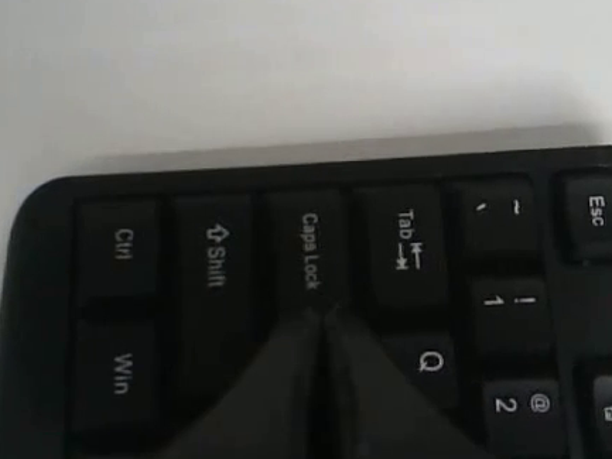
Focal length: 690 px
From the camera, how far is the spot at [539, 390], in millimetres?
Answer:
I'd estimate 132 mm.
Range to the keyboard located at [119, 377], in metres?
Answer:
About 0.135 m.
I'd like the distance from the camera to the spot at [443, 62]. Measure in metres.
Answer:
Approximately 0.164 m.
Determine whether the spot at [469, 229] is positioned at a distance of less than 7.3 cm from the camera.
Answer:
Nope.
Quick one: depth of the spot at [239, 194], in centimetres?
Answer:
Maybe 14.2 cm.
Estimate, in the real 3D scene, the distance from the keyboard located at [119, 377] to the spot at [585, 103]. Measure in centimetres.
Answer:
Somewhere around 11.9 cm.
